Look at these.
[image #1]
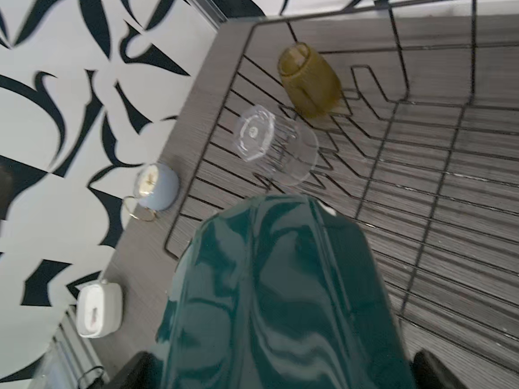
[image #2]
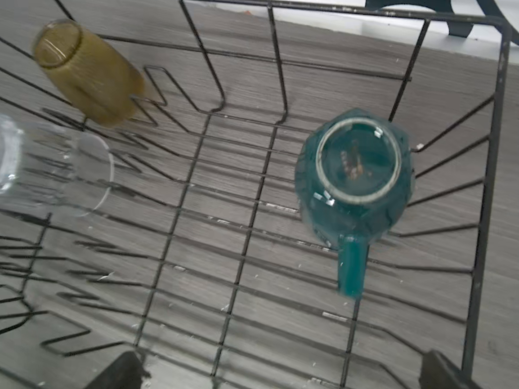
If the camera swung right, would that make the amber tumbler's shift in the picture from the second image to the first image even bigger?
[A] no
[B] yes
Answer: [A]
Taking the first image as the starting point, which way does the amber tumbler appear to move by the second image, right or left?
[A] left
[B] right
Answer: [A]
